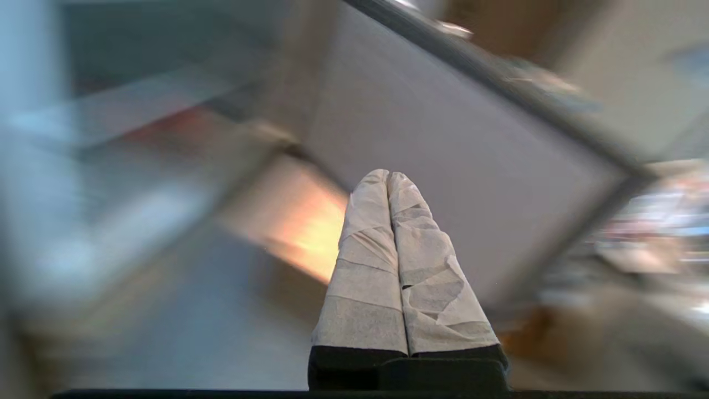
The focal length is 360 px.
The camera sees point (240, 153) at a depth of 724 millimeters.
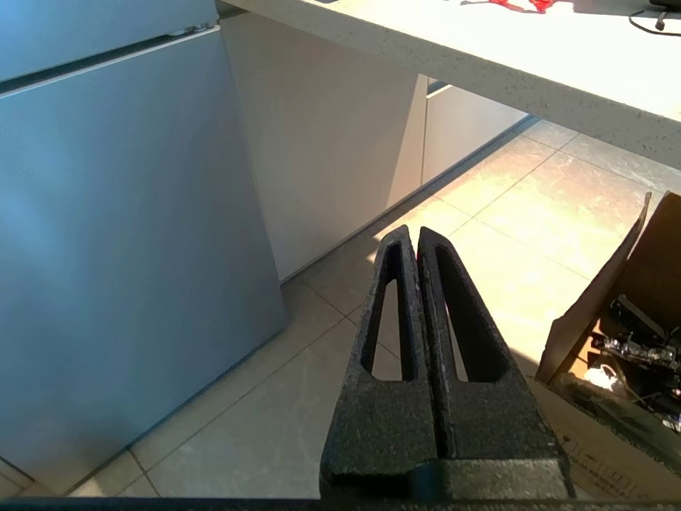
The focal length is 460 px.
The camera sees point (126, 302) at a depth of 856 millimeters.
